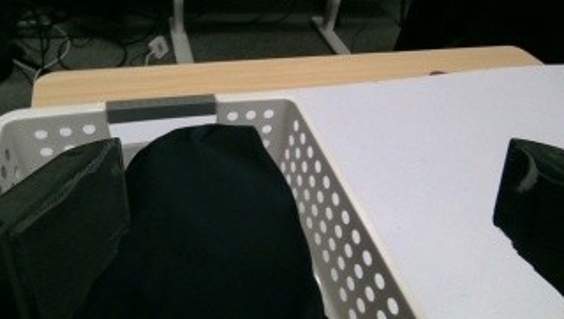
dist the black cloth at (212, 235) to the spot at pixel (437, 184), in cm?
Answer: 27.3 centimetres
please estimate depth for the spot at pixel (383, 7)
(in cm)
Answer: 237.3 centimetres
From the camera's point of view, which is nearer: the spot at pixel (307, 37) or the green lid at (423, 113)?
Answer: I'd need a view that shows the green lid, and this one doesn't.
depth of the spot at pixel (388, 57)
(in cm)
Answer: 58.7 centimetres
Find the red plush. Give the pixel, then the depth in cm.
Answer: This image doesn't seem to have a red plush in it.
